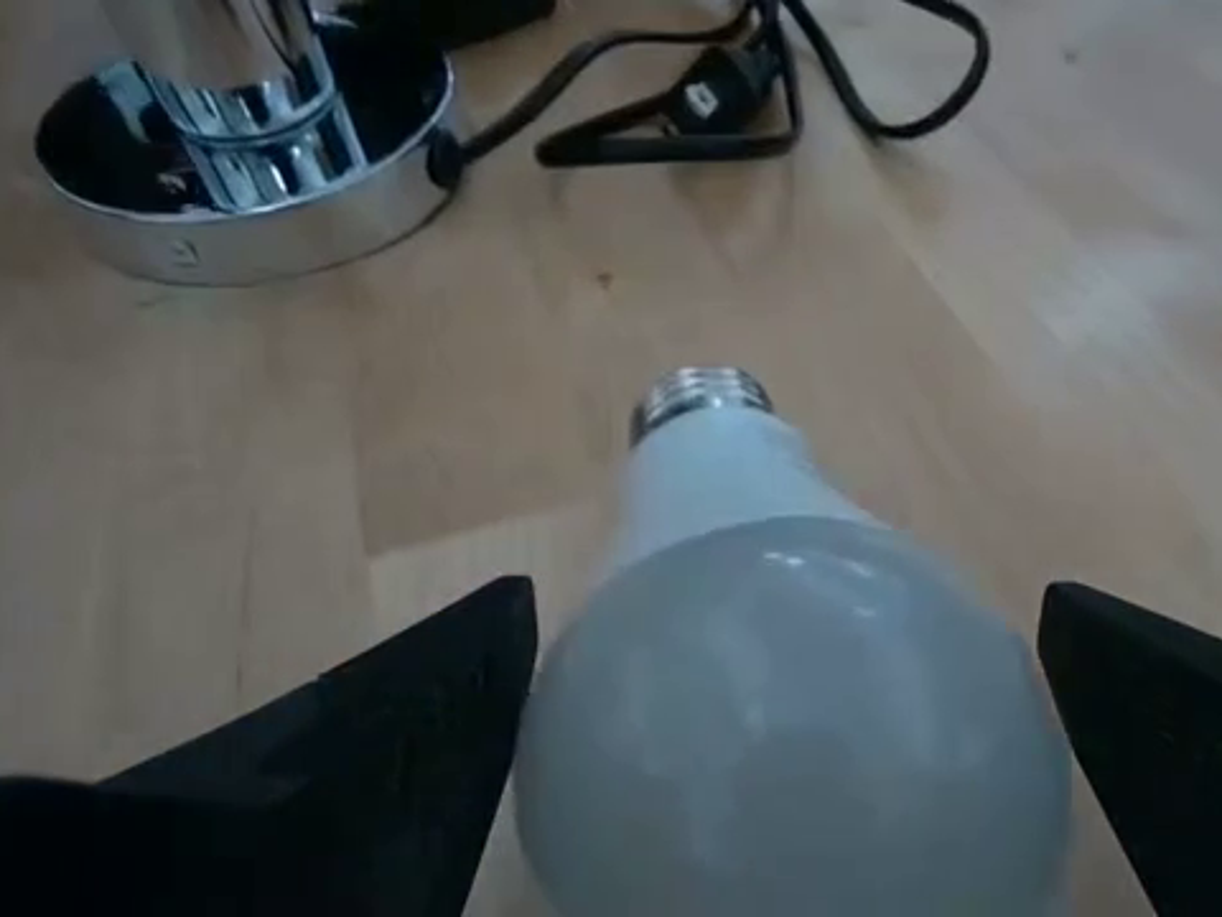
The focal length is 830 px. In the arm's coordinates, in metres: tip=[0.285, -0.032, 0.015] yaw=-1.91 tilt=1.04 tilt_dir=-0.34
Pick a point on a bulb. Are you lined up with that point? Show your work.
Bulb: pixel (777, 681)
Where the gripper would land if lowered vertically: (792, 605)
Error right in the picture ~ -0.003 m
Error up in the picture ~ -0.020 m
Picture right, in the arm's axes = (cos(yaw), sin(yaw)) = (cos(-1.91), sin(-1.91)) = (-0.333, -0.943)
Picture up, in the arm's axes = (-sin(yaw), cos(yaw)) = (0.943, -0.333)
Move = error right * picture right + error up * picture up = -0.003 * (-0.333, -0.943) + (-0.020) * (0.943, -0.333) = (-0.018, 0.009) m
Goal = tip + move = (0.285, -0.032) + (-0.018, 0.009) = (0.267, -0.023) m
Distance to move = sqrt((-0.018)**2 + 0.009**2) = 0.02012 m
Lined up (within 0.02 m)? 0.02012 >= 0.02, so no
